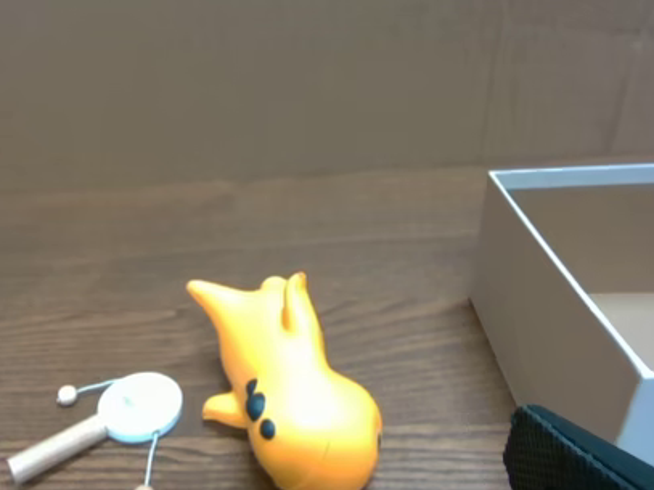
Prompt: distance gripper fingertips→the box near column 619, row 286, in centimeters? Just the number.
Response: 38.0

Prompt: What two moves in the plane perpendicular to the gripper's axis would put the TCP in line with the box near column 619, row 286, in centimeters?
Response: 26.1 right / 12.2 down

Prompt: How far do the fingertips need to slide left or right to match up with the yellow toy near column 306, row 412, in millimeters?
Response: 23 right

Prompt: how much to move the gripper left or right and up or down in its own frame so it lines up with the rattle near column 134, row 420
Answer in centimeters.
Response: 7.0 left / 15.6 down

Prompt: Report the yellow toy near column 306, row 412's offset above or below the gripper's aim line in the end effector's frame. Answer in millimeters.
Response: 103 down

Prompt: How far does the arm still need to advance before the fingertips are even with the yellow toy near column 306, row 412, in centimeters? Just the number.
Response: 10.7

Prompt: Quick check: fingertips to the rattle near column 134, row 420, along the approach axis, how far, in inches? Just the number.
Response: 6.1

